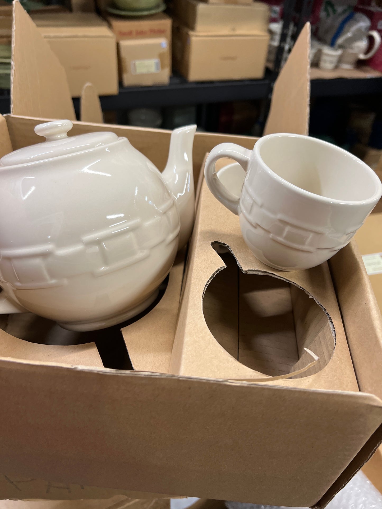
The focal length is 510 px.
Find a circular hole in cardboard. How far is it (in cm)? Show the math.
Position in the image: (266, 321)
Edge pixels: (208, 283), (328, 362)
Size in pixels = √((328 − 208)² + (362 − 283)²) = 144 px
True size ≈ 10.5 cm
Depth = focal length × true size / size in pixels = 510 × 10.5 / 144 = 37.2 cm
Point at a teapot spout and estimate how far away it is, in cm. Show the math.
Position in the image: (182, 178)
Edge pixels: (180, 127), (184, 245)
Size in pixels = √((184 − 180)² + (245 − 127)²) = 118 px
True size ≈ 8.7 cm
Depth = focal length × true size / size in pixels = 510 × 8.7 / 118 = 37.6 cm
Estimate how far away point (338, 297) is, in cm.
33.0
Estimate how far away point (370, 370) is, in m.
0.276
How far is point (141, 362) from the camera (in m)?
0.320
